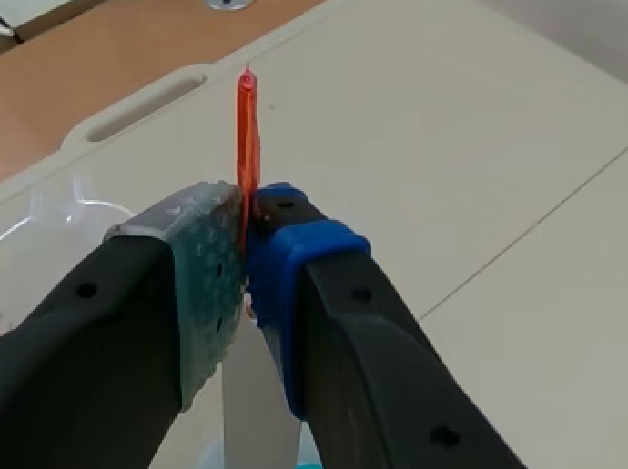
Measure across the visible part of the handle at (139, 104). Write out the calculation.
Actual size ≈ 12.7 cm
Endpoints: (65, 146), (206, 68)
Apparent size = √((206 - 65)² + (146 - 68)²) = 161 px
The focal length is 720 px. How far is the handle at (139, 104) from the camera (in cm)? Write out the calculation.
Distance from the camera = focal length · actual size / apparent size = 720 · 12.7 / 161 = 56.8 cm
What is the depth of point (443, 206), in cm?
46.4
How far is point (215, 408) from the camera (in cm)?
38.8
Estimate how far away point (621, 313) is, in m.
0.406
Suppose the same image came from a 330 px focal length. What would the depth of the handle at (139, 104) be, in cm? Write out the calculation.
Distance from the camera = focal length · actual size / apparent size = 330 · 12.7 / 161 = 26.0 cm
